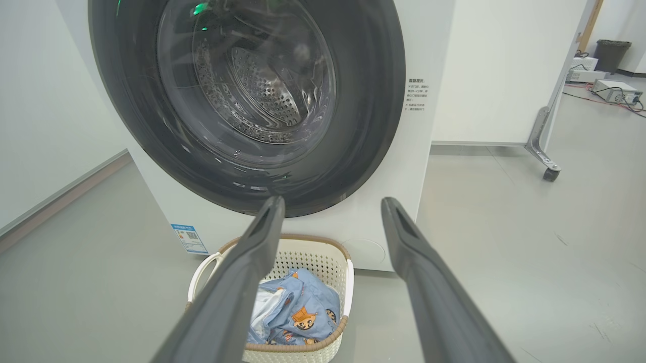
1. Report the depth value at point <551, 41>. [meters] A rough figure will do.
0.78 m.
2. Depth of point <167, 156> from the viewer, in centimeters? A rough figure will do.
41 cm.
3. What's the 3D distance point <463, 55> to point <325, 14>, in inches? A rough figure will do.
29 in.
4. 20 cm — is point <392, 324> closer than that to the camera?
No.
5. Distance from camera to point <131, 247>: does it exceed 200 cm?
No.
